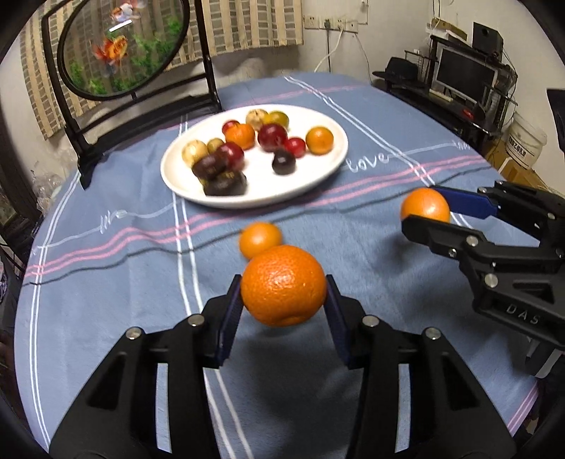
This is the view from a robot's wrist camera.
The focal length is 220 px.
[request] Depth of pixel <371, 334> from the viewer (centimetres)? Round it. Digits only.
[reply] 7
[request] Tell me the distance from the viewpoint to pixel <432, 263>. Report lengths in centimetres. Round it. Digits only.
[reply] 17
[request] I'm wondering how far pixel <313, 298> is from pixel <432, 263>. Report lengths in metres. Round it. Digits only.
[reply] 0.15
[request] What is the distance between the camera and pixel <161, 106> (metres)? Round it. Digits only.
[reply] 0.36
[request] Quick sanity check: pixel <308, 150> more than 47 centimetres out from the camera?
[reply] No
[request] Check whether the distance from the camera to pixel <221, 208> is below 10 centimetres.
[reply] No
